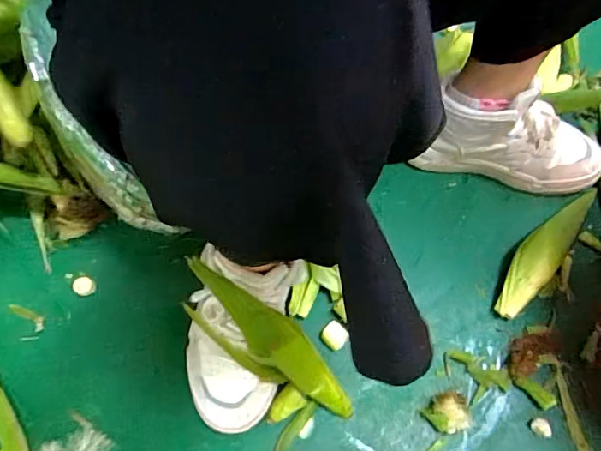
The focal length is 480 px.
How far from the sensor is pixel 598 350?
0.54 meters

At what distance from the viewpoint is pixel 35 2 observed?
519 mm

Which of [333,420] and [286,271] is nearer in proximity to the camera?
[286,271]

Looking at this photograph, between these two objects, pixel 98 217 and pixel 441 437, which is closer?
pixel 441 437

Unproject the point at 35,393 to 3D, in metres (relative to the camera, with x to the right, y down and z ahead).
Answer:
(-0.295, 0.187, 0.532)

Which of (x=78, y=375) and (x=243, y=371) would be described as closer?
(x=243, y=371)

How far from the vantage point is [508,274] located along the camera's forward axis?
0.56m

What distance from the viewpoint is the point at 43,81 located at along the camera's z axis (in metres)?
0.51

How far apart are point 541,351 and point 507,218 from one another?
0.556 ft

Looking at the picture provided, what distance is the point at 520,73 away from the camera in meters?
0.51

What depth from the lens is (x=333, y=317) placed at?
56.0 centimetres

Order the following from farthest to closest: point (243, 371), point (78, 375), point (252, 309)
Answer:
point (78, 375) → point (243, 371) → point (252, 309)

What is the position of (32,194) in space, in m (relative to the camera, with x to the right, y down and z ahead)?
(-0.335, -0.039, 0.595)

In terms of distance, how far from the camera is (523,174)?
59.7 centimetres

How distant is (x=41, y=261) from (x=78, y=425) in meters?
0.20

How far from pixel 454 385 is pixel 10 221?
56.8 cm

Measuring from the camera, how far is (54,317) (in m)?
0.57

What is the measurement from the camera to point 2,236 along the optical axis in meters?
0.59

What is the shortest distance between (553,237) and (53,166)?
2.030 feet

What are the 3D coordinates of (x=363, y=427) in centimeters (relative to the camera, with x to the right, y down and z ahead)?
(6.9, 22.0, 52.0)

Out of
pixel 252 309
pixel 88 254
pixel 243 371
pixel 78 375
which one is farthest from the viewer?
pixel 88 254

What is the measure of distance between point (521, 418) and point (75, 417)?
48.2 centimetres
